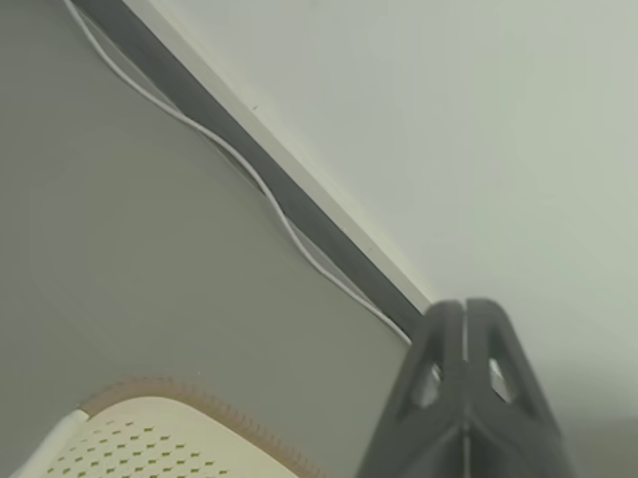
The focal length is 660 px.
(1) In this picture, how far from the camera is the point at (114, 169)? (in millimetres)
Solution: Roughly 698 millimetres.
(2) The point at (159, 113) and the point at (621, 125): which one is nearer to the camera?
Solution: The point at (621, 125), by the look of it.
(3) What depth would a depth sensor at the camera report for the point at (24, 332)? (in millimetres)
Solution: 566 millimetres, roughly.
(4) distance the point at (24, 332) and the point at (621, 125)
(in millimetres)
Solution: About 559 millimetres, straight-line.
(5) depth from camera for the point at (572, 132)
(in millimetres)
Solution: That's 640 millimetres.
(6) Can you tell how far the point at (391, 20) is from the camera? (in millimetres)
Solution: I'd say 650 millimetres.
